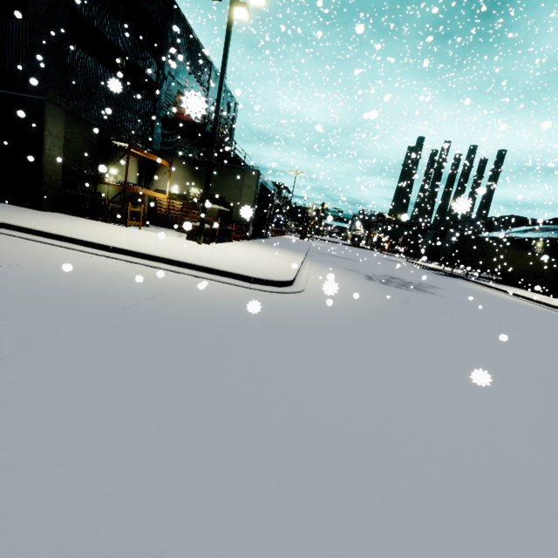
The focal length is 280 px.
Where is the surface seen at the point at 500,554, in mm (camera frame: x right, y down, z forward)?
(1430, 1773, 1798)

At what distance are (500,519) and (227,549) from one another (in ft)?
6.56

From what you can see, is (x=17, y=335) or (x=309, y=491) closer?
(x=309, y=491)

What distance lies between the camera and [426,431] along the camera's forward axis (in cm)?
291

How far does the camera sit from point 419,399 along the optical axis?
3.50 meters

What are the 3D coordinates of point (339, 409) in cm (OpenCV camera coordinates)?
(65, 140, 299)

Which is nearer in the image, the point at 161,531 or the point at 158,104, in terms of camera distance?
the point at 161,531

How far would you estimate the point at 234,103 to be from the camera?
3369cm

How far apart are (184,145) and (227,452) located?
27261 millimetres

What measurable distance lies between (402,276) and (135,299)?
17.6 metres

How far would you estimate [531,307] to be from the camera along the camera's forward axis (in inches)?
628

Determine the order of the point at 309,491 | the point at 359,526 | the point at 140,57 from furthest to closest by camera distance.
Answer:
1. the point at 140,57
2. the point at 309,491
3. the point at 359,526

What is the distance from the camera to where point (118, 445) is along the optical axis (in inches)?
79.8

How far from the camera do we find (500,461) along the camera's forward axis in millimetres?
2662

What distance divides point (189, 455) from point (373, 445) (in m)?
1.61

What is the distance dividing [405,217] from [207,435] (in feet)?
16.7

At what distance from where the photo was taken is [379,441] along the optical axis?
262 centimetres

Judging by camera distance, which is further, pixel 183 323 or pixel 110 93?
pixel 110 93

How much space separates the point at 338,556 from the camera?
5.29 feet

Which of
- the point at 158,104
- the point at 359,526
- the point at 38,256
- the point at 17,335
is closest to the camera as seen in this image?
the point at 359,526

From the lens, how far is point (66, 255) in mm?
7066

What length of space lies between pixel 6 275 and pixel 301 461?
5892 millimetres

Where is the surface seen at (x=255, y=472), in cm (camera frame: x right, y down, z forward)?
(-17, 141, 203)
